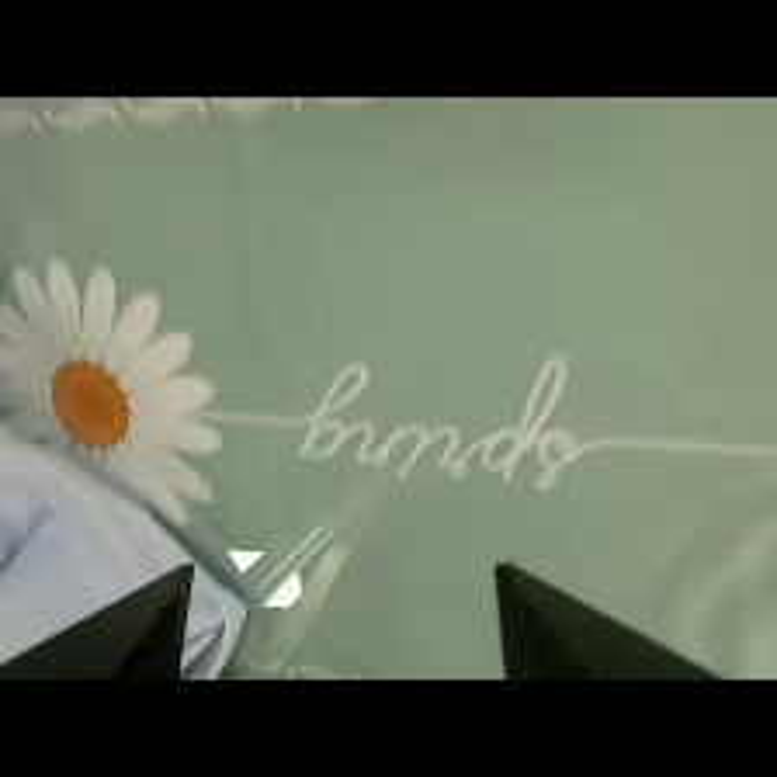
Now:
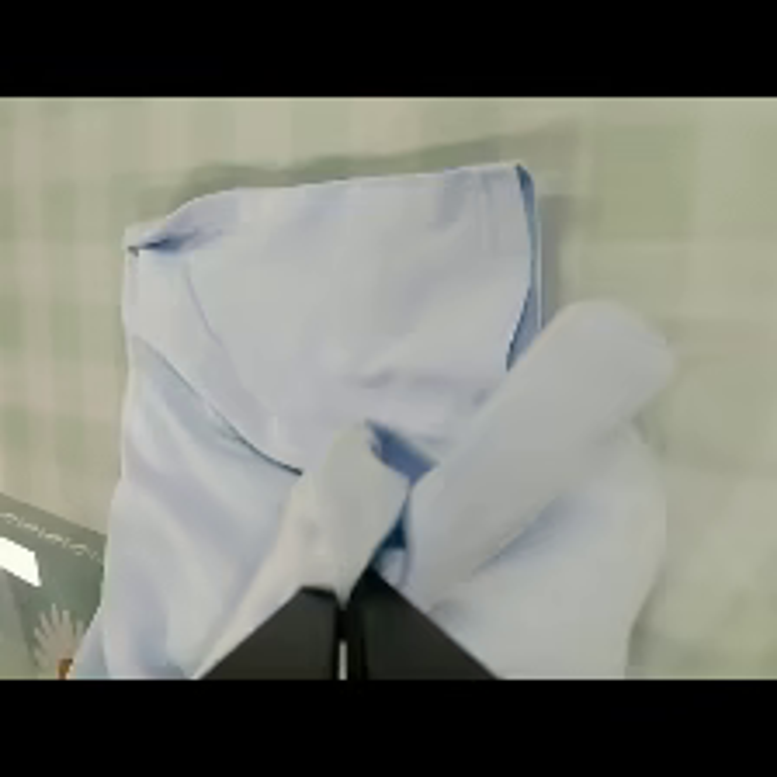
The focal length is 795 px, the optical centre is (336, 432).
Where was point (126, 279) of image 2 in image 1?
out of view
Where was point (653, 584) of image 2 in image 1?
out of view
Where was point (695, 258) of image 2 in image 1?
out of view
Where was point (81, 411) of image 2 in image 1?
out of view
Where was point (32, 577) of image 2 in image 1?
out of view
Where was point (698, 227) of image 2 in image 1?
out of view
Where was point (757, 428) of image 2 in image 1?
out of view
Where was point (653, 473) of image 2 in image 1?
out of view
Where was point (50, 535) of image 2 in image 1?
out of view
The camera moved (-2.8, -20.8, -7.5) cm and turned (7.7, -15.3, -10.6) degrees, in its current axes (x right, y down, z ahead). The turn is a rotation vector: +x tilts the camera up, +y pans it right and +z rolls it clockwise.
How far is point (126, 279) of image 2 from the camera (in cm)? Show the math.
Same point in image 1: out of view, so can't triangulate
Depth by eye ~ 47.8 cm
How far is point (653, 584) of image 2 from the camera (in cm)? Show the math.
Same point in image 1: out of view, so can't triangulate
Depth by eye ~ 30.7 cm
